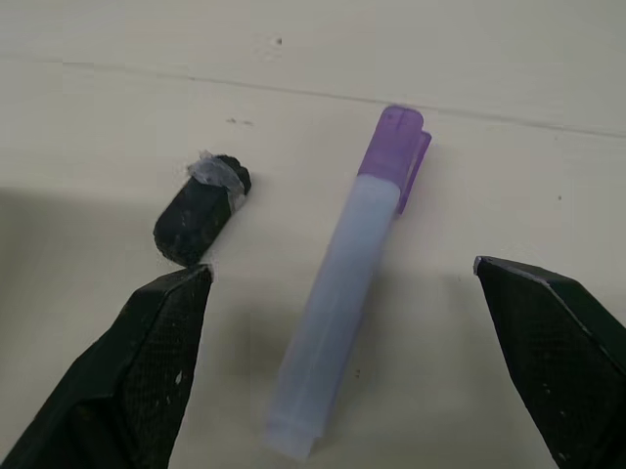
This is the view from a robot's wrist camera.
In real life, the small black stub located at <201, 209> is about 4.2 cm long.
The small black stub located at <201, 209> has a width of 1.9 cm.
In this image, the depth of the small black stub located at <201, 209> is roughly 12.8 cm.
